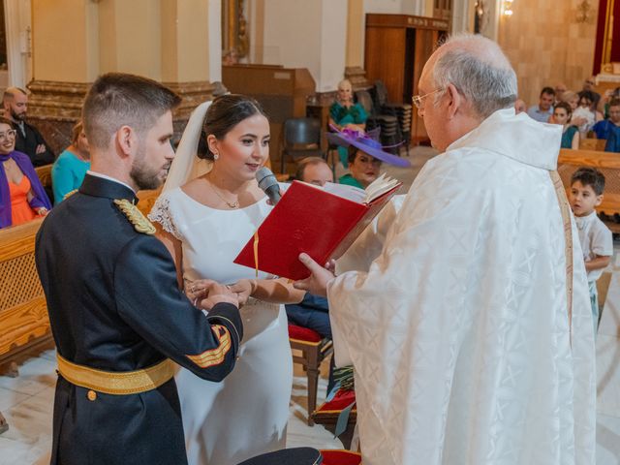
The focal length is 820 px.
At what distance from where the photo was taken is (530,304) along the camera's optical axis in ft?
7.68

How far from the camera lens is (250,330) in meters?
2.97

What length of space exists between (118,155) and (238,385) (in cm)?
118

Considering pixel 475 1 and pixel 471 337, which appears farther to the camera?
pixel 475 1

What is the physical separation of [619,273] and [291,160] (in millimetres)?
4928

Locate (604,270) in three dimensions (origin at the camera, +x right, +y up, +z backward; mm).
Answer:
(2794, -362, -7770)

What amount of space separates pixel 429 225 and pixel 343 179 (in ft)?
9.57

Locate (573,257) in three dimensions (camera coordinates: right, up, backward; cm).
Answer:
(86, -8, -266)

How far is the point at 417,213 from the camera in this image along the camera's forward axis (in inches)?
89.8

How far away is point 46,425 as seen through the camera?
4.35 metres

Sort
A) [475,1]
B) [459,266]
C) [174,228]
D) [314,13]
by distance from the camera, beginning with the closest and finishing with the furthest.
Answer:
[459,266], [174,228], [314,13], [475,1]

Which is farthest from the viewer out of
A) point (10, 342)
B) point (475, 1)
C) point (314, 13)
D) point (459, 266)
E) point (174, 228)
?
point (475, 1)

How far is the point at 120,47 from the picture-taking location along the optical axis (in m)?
7.73

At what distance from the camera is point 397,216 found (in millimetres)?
2406

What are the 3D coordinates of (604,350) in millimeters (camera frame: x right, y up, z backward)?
(2065, -824, -5742)

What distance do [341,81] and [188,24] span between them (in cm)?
448

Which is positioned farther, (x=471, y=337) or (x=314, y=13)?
(x=314, y=13)

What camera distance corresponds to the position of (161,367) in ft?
7.26

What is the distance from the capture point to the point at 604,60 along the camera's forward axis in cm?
2130

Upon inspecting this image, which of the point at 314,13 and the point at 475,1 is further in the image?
the point at 475,1

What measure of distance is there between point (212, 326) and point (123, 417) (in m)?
0.33

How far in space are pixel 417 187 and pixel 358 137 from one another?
385 centimetres

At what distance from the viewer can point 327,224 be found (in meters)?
2.42
